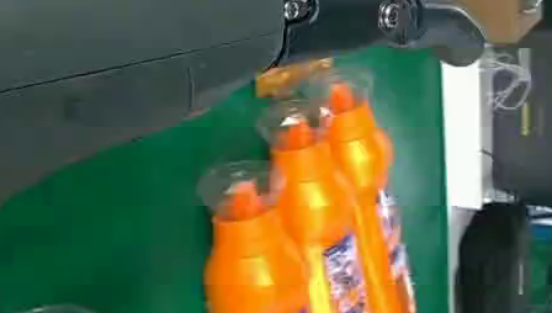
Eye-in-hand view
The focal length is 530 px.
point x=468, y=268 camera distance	93.2 cm
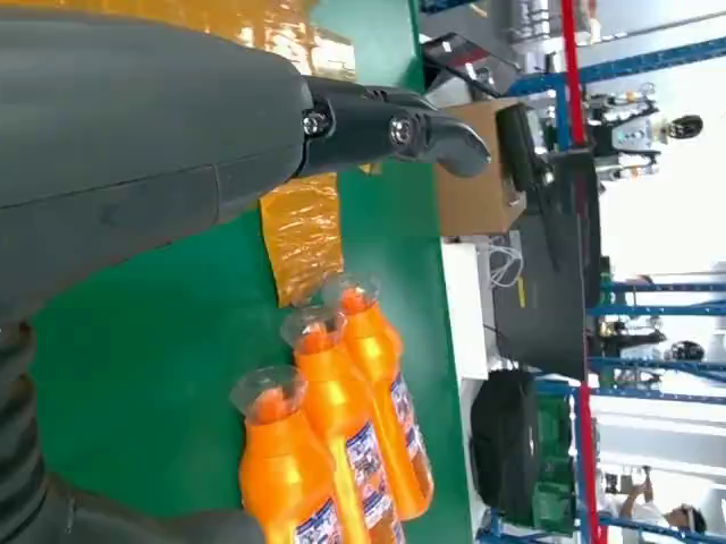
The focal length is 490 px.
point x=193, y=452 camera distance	36.0 cm
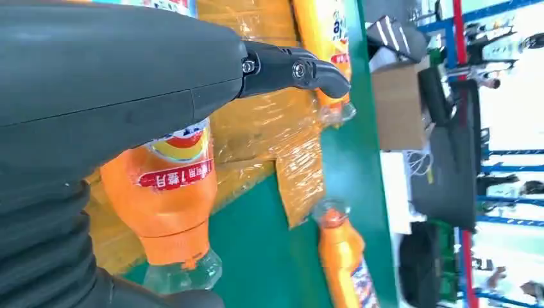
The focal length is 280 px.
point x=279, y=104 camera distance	40.0 cm
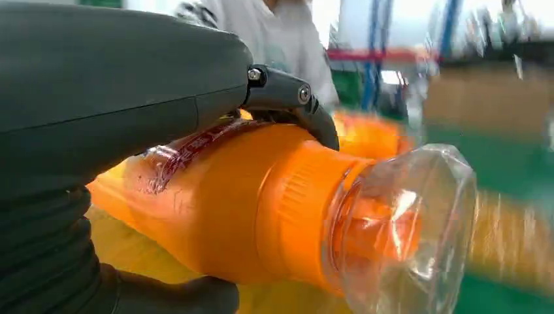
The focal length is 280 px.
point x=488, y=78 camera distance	53.5 cm
